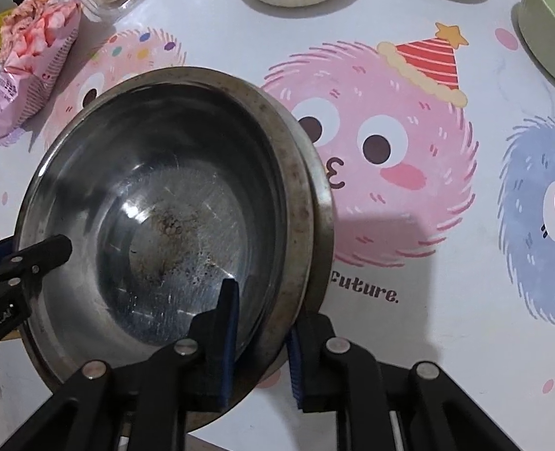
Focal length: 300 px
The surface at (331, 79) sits 188 mm from the camera.
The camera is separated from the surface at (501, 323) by 154 mm.
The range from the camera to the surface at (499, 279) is 157 mm.
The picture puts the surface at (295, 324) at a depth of 97 mm.
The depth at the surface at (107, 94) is 143 mm.
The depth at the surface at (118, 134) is 159 mm.
